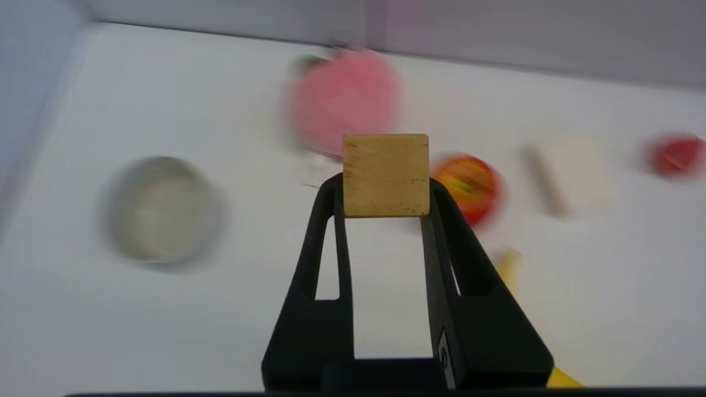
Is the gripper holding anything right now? Yes, a small wooden block
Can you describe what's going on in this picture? A black two-fingered gripper is in front of the camera with a small wooden block between its tips. Behind it, out of focus, is a white surface with a round pale container, a fuzzy-looking pink object, a round red and orange item, a whitish block, a small red object and something yellow. Pale grey walls border the surface.
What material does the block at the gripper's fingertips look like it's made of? It looks like it's made of light-coloured wood.
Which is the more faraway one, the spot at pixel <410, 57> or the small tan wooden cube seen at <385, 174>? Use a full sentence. Looking at the spot at pixel <410, 57> and the small tan wooden cube seen at <385, 174>, the one further back is the spot at pixel <410, 57>.
